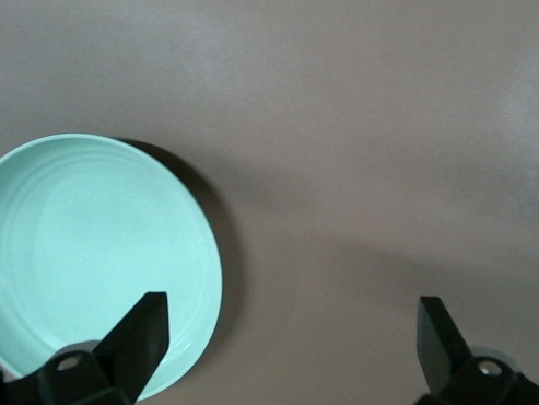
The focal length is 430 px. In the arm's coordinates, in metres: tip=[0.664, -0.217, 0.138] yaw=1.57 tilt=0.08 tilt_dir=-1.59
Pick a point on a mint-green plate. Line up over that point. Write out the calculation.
Mint-green plate: pixel (82, 224)
Spot straight below the gripper: (321, 224)
Gap right in the image ≈ -0.181 m
Gap up in the image ≈ 0.000 m
Image right, in the arm's axes = (cos(yaw), sin(yaw)) = (cos(1.57), sin(1.57)) = (0.001, 1.000)
Image up, in the arm's axes = (-sin(yaw), cos(yaw)) = (-1.000, 0.001)
Move = gap right × image right + gap up × image up = -0.181 × (0.001, 1.000) + 0.000 × (-1.000, 0.001) = (0.000, -0.181) m
Target = tip + move = (0.664, -0.217) + (0.000, -0.181) = (0.664, -0.398) m
Distance to move = √(0.000² + (-0.181)²) = 0.181 m
Lined up already (within 0.02 m)? 0.181 ≥ 0.02, so no
